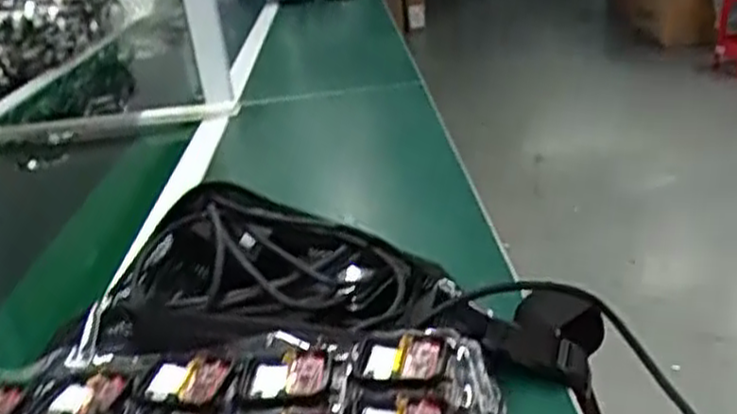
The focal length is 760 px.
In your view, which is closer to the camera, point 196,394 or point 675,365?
point 196,394

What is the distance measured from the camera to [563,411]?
44.4 centimetres

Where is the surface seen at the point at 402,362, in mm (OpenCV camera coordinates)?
(17, 75, 364)

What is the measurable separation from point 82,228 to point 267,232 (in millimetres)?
888

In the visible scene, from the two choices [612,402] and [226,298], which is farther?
[612,402]

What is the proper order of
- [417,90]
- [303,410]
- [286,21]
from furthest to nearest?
1. [286,21]
2. [417,90]
3. [303,410]

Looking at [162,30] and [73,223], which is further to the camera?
[162,30]

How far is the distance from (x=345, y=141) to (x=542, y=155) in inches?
49.22

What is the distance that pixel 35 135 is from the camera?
1219 millimetres

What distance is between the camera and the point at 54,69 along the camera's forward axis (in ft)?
5.866

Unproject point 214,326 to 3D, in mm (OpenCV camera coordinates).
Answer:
(-85, 66, 420)

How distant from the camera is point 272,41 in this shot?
2664 mm

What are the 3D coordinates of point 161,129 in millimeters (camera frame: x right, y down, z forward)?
(-321, -121, 1172)

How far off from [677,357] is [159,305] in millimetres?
1362

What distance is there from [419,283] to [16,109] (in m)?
1.412

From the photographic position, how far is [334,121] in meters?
1.325

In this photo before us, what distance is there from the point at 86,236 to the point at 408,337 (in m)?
1.031

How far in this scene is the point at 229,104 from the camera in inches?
46.67

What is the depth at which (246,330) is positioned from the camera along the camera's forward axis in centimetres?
41.4

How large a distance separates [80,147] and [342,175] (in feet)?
1.599

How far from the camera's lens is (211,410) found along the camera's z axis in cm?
34.6

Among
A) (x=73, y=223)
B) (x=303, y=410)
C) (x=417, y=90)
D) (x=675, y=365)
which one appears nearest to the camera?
(x=303, y=410)

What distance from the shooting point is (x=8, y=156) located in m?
1.245
